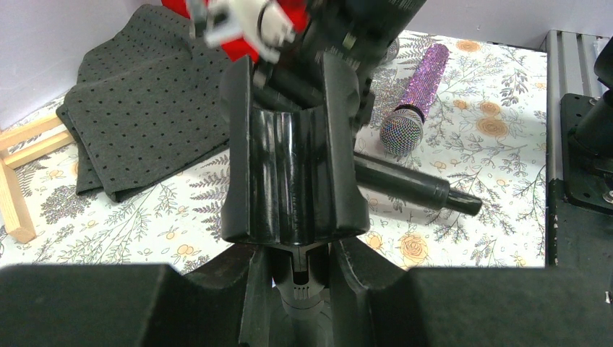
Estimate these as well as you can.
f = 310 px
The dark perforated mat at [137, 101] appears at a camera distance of 422 millimeters.
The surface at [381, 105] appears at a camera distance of 448 millimeters.
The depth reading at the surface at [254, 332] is 75 millimeters.
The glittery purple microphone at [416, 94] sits 393 millimeters from the camera.
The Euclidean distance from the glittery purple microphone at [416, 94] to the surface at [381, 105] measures 63 millimeters.
